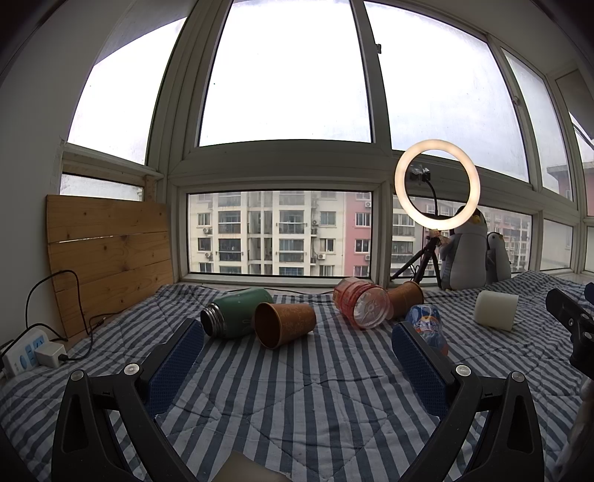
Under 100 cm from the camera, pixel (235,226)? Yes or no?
Yes
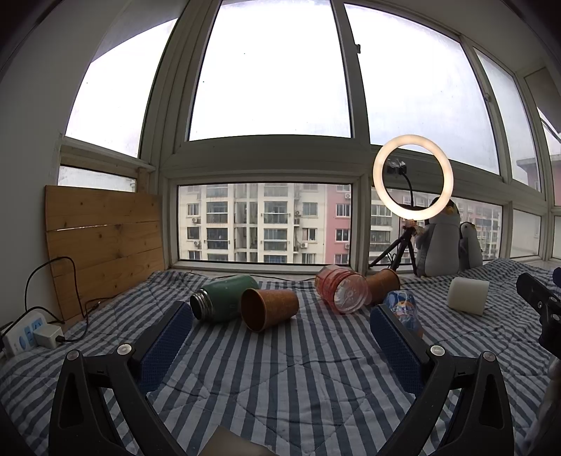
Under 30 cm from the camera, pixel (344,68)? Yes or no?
No
